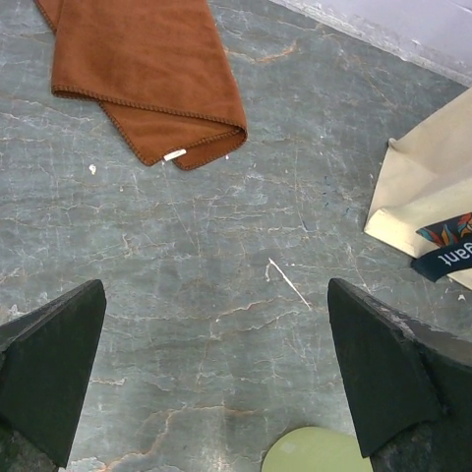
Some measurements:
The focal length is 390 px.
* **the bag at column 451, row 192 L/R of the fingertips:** Right
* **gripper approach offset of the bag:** 185 millimetres
